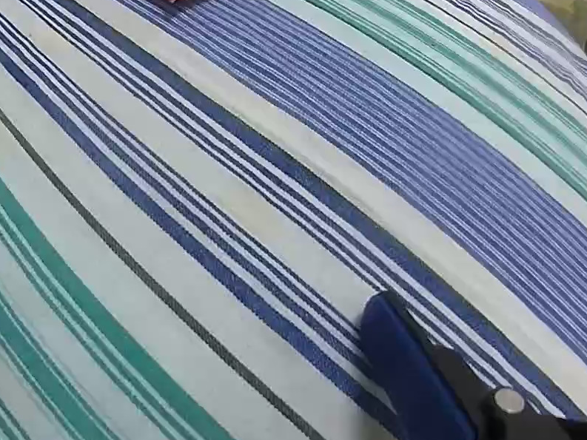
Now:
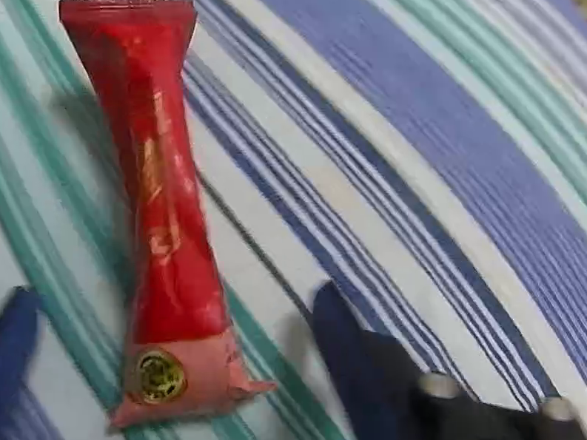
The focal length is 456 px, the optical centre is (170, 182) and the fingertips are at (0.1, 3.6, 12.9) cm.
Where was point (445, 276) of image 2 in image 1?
[396, 287]
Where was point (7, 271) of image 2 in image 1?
out of view
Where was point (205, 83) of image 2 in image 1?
[96, 120]
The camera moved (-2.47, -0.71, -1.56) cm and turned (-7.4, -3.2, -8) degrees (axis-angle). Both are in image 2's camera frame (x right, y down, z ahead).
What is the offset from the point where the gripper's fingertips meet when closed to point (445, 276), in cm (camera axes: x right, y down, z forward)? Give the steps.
Same point in image 1: (396, 287)
Lens distortion: too large to triangulate
Estimated depth ≈ 12.8 cm
Right of the camera ≈ 9.0 cm
Down from the camera ≈ 3.1 cm
From the fingertips = (right, down, depth) - fingertips = (9.0, 3.1, 12.8) - (0.1, 3.6, 12.9) = (8.9, -0.5, -0.1) cm
Between the fingers? no
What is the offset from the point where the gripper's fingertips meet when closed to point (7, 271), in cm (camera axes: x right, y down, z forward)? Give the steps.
Same point in image 1: out of view, so can't triangulate
Estimated depth ≈ 12.9 cm
Right of the camera ≈ -4.9 cm
Down from the camera ≈ 2.7 cm
From the fingertips = (right, down, depth) - fingertips = (-4.9, 2.7, 12.9) - (0.1, 3.6, 12.9) = (-5.0, -0.9, 0.0) cm
Between the fingers? no
